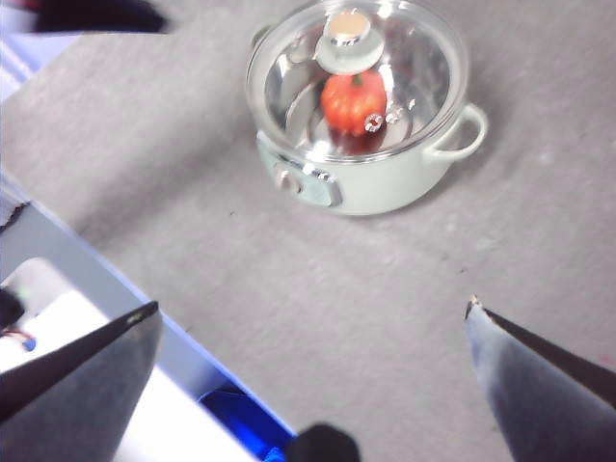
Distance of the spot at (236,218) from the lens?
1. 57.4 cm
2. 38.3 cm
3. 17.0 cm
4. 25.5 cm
1.
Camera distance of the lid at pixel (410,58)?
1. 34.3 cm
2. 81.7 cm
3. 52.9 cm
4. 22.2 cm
3.
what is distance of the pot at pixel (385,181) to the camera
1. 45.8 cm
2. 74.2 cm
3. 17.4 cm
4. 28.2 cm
1.
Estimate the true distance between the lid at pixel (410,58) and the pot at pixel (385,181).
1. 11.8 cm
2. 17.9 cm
2.
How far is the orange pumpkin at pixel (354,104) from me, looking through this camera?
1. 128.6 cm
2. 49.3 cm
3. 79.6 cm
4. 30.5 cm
2.
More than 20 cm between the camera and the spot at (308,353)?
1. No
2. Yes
2.
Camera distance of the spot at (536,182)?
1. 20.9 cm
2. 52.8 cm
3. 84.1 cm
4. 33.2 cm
2.
